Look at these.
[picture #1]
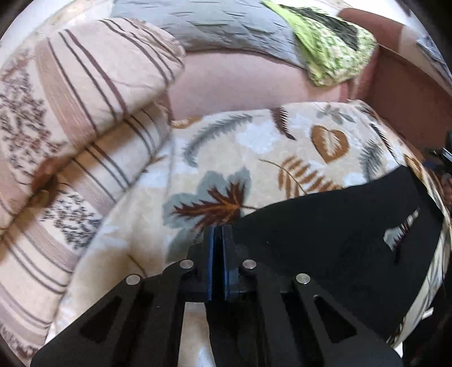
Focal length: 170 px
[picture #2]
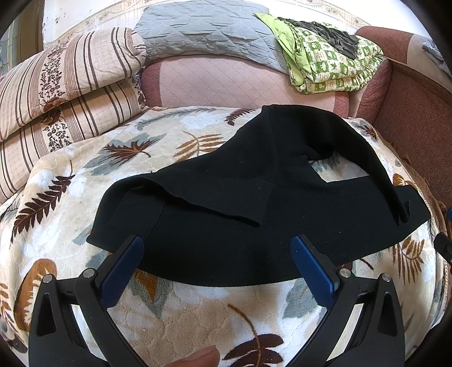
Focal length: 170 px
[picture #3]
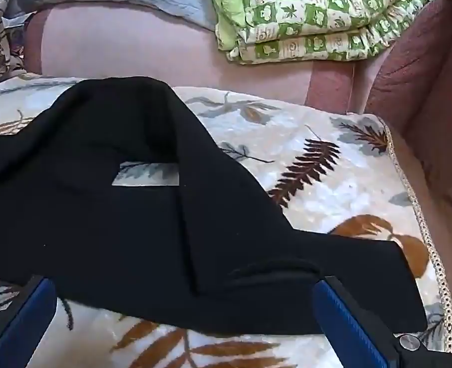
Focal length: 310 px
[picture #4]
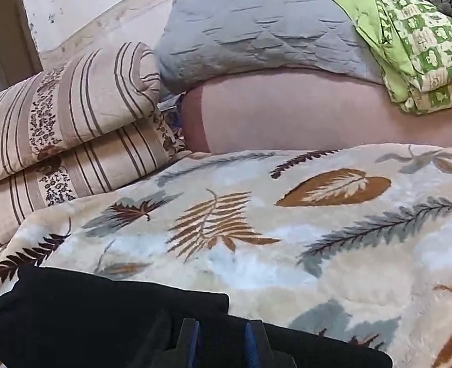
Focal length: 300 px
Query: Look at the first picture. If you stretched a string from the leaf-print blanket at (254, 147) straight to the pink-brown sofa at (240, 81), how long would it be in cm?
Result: 23.5
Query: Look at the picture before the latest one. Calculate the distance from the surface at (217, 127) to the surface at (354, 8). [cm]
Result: 34.8
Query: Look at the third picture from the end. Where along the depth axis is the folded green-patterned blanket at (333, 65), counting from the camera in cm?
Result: 34.2
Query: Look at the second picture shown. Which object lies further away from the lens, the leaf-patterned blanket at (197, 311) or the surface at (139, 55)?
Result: surface at (139, 55)
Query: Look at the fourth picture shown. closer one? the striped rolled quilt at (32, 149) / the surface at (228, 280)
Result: surface at (228, 280)
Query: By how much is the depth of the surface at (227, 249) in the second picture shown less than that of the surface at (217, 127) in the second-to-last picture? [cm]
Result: 28.9
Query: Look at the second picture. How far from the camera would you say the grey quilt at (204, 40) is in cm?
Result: 40.6
